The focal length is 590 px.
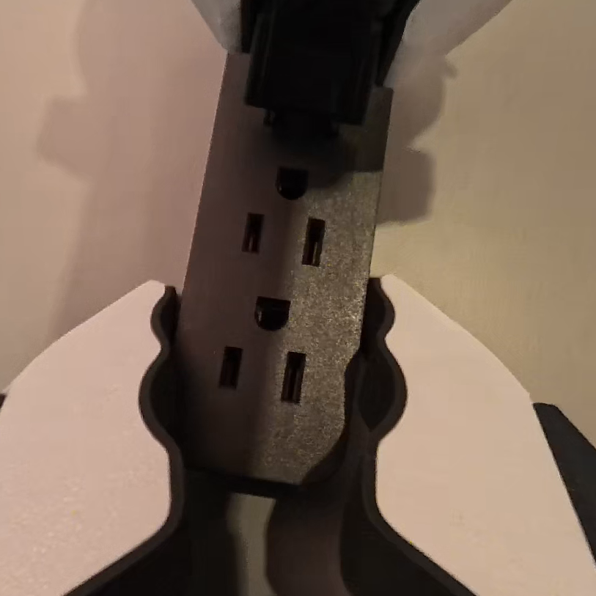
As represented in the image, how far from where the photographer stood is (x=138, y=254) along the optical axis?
0.149m

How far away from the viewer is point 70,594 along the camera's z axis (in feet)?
0.202

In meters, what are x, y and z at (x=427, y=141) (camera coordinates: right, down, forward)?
(0.033, -0.040, 0.158)

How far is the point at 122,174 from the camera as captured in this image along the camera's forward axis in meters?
0.153

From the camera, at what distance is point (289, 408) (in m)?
0.117

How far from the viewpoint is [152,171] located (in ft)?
0.505

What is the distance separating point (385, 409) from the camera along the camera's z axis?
0.099 m

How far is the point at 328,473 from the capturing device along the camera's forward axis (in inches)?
4.54

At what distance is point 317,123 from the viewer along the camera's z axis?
0.420 feet

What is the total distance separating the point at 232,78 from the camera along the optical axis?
0.131m
